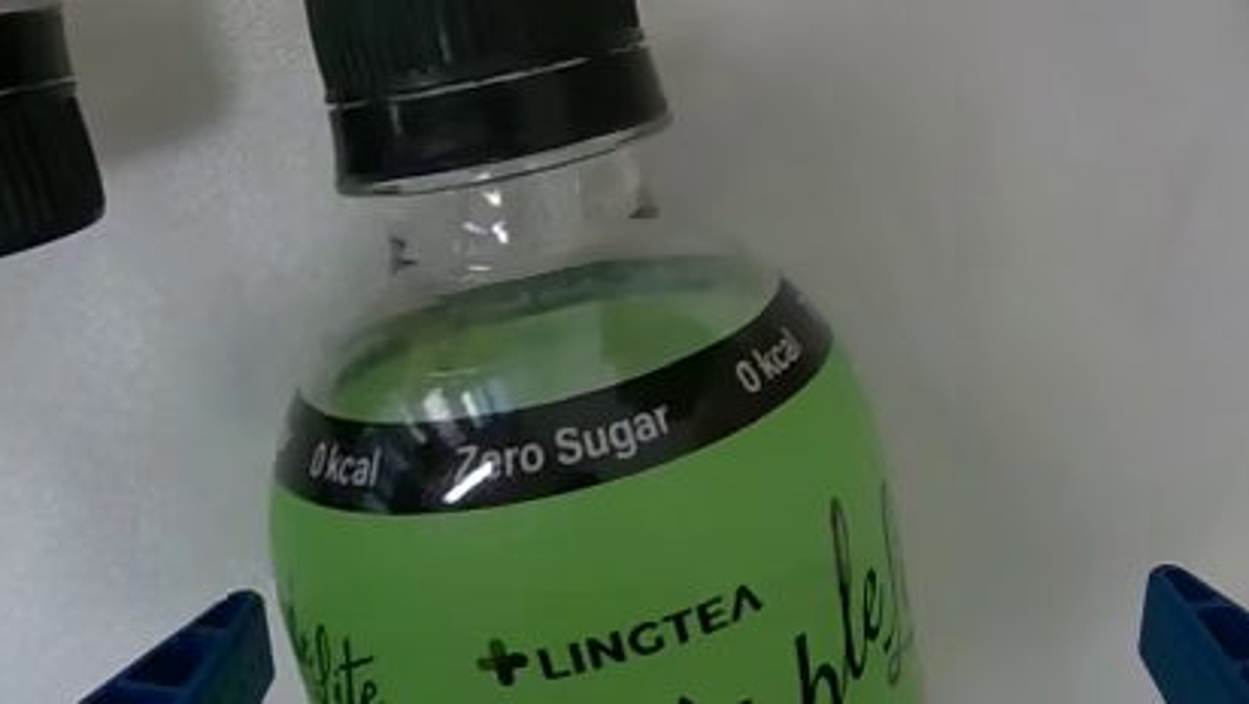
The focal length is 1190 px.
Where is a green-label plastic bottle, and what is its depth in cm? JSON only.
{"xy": [598, 602], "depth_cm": 9.5}
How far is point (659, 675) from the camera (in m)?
0.10
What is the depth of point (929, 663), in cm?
17.3
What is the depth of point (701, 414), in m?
0.10
